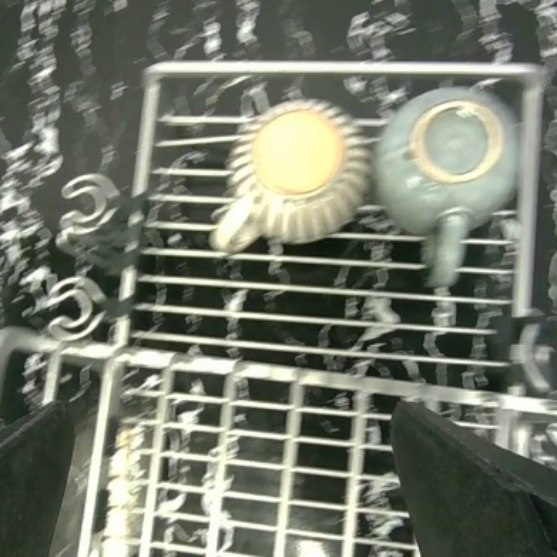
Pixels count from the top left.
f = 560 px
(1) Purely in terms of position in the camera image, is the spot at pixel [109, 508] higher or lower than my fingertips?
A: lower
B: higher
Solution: A: lower
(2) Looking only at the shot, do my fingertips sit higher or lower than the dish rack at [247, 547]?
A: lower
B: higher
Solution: B: higher
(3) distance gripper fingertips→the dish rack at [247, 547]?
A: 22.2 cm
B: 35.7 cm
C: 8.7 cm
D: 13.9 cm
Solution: B: 35.7 cm
